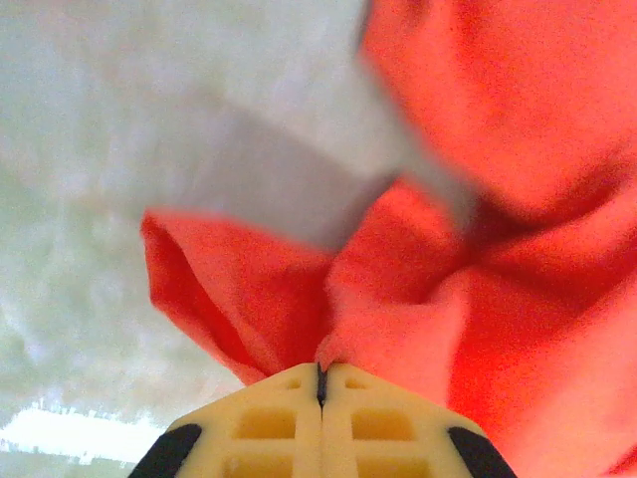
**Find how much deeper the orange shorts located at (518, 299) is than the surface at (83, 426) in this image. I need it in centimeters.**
About 3.0 cm

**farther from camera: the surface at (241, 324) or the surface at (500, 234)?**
The surface at (500, 234)

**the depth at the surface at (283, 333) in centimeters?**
About 16.6 cm

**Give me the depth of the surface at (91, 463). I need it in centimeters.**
About 15.8 cm

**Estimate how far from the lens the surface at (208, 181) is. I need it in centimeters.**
About 17.2 cm

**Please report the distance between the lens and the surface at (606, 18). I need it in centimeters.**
About 16.6 cm

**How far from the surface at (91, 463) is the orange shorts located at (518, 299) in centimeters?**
About 20.1 cm

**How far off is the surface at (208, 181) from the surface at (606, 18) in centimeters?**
About 18.5 cm

